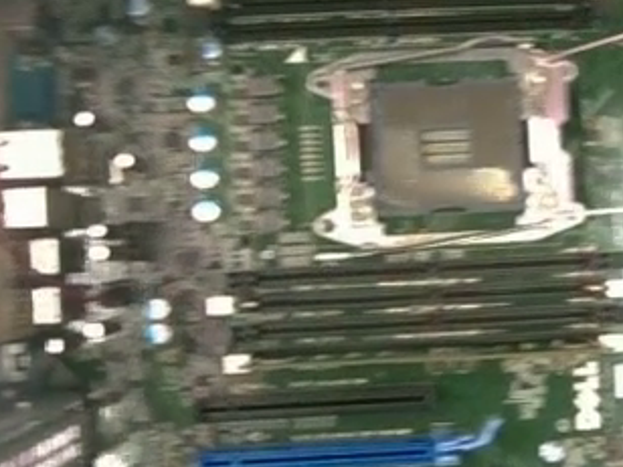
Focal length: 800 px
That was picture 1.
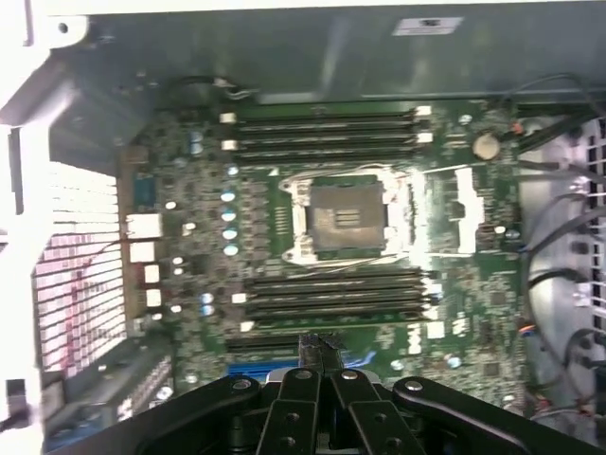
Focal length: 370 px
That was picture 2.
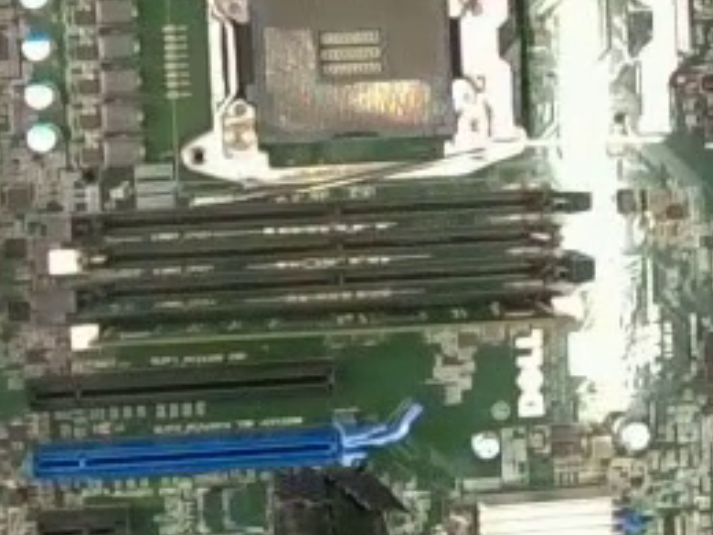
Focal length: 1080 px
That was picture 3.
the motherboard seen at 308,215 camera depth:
0.321 m
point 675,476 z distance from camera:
0.347 m
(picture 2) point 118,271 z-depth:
0.251 m
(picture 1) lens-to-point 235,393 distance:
0.311 m
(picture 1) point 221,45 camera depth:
0.315 m
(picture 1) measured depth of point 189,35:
0.317 m
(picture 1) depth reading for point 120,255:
0.315 m
